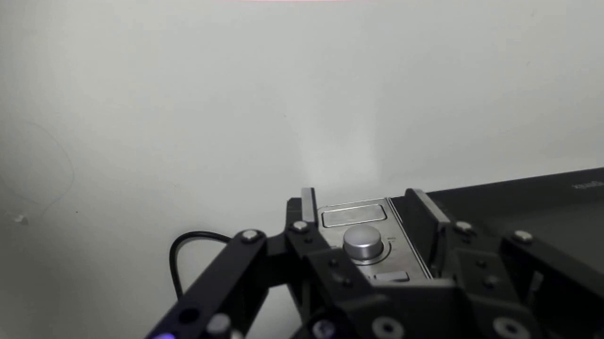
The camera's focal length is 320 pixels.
Prompt: Give me the depth of pixel (122,61). Answer in meters. Just the number.
Response: 0.293

Prompt: Depth of pixel (576,132) from the viewer in meters? Just the number.
Response: 0.322

Prompt: Estimate depth: pixel (543,42). Answer in meters. Just the number.
Response: 0.287

Prompt: So how far away from us is pixel (354,229) in this picture in meters? Just the number.
Response: 0.274

Prompt: Is pixel (322,100) less than 0.6 m from the camera?
Response: yes

